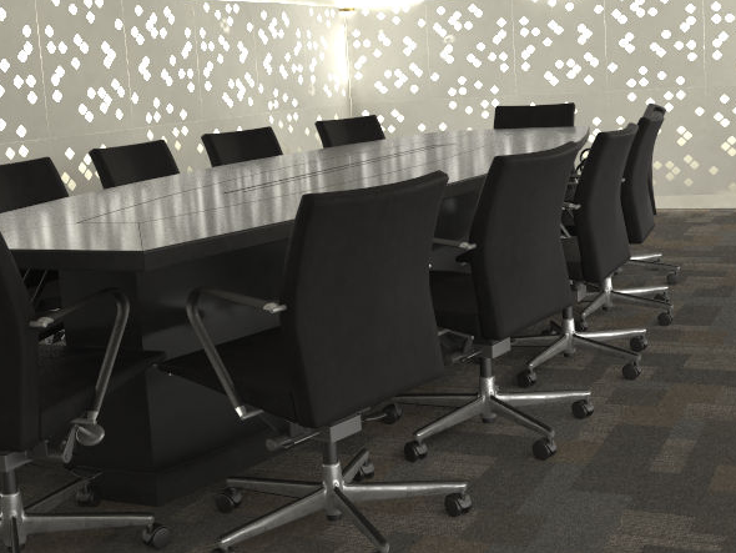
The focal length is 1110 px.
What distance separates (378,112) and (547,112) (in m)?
2.18

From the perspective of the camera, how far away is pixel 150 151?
13.8ft

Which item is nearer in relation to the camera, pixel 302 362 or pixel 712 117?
pixel 302 362

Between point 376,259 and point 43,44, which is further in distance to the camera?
point 43,44

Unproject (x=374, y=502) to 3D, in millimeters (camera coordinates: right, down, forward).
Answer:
(17, 511, 2543)

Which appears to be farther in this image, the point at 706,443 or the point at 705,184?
the point at 705,184

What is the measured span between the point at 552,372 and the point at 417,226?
136 centimetres

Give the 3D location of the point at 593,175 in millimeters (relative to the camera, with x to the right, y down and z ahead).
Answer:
(657, -294, 3191)

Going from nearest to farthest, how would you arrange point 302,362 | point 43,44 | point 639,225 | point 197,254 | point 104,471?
1. point 302,362
2. point 197,254
3. point 104,471
4. point 639,225
5. point 43,44

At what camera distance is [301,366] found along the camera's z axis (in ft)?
6.87

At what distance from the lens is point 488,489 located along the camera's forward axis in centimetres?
257

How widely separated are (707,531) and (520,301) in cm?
73

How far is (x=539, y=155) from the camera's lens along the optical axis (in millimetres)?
2661

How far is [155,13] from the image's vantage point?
5.56 meters

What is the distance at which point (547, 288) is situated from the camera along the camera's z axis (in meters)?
2.85

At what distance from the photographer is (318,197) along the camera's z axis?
6.59ft

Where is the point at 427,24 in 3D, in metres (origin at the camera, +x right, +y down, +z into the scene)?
(0.39, -1.66, 7.20)

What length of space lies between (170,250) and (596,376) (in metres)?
1.67

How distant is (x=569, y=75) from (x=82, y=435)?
527 cm

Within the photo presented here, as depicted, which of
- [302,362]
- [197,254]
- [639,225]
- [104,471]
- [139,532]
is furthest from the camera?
[639,225]

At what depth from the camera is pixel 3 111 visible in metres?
4.70

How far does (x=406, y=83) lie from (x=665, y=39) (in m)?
1.74

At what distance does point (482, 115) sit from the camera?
7.31m
